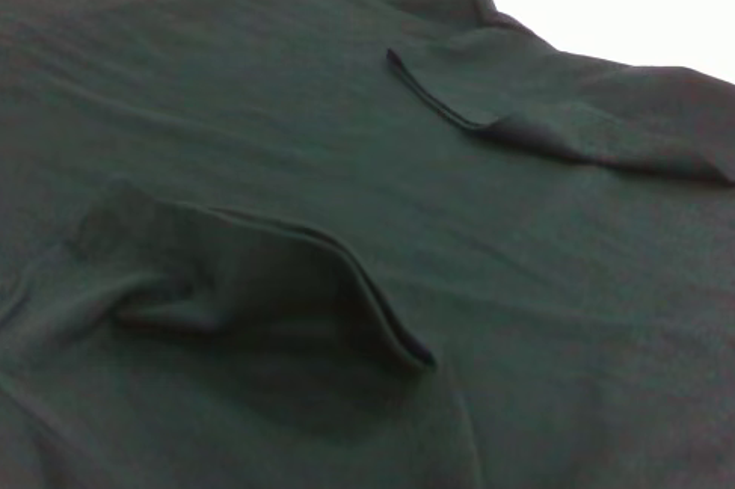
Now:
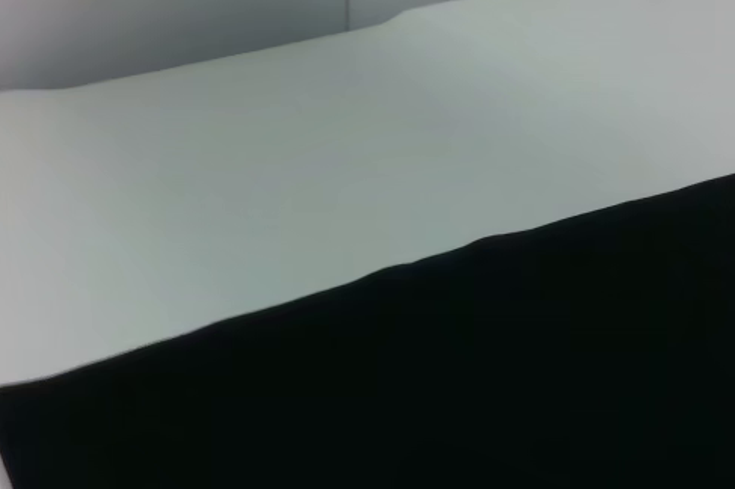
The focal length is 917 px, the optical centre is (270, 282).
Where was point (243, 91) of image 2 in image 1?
out of view
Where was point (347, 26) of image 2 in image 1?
out of view
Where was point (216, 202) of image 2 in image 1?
out of view
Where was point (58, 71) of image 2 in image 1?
out of view
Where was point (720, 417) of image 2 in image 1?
[152, 22]
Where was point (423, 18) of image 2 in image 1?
out of view
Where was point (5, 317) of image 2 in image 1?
out of view
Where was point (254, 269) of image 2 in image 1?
out of view
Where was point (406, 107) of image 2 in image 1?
out of view
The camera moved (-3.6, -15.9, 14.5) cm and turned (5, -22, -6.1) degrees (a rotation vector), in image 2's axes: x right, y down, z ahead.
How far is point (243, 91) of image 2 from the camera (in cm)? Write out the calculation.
Match in image 1: out of view, so can't triangulate
Depth by eye ≈ 75.3 cm
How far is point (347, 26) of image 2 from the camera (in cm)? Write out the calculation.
Match in image 1: out of view, so can't triangulate
Depth by eye ≈ 92.7 cm
